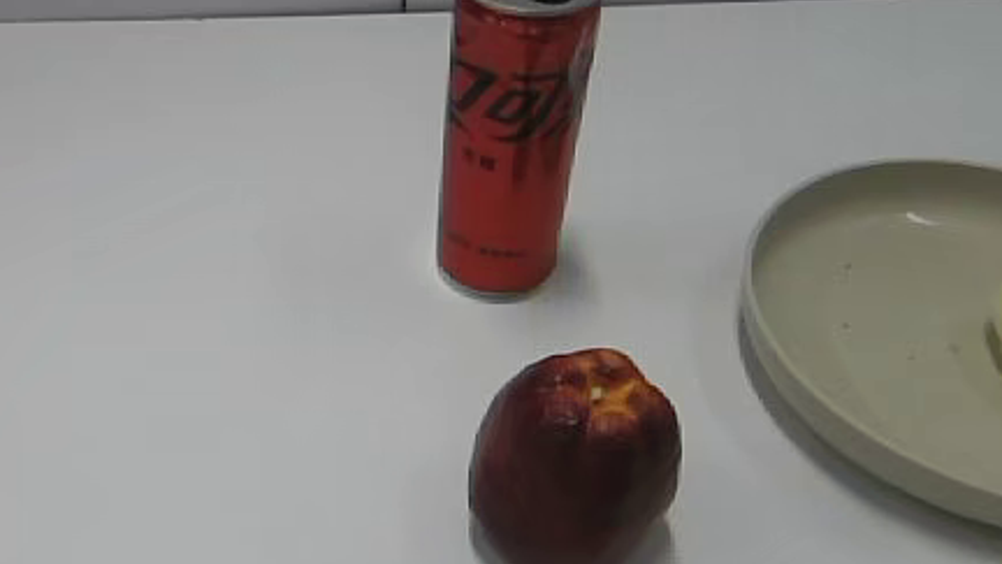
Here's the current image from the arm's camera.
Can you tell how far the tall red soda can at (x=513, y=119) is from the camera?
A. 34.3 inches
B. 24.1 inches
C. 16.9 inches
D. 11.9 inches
C
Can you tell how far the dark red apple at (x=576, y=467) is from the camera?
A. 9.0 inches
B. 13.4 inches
B
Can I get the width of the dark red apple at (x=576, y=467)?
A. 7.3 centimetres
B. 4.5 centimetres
A
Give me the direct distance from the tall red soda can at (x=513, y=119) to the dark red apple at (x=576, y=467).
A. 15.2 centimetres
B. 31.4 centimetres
A
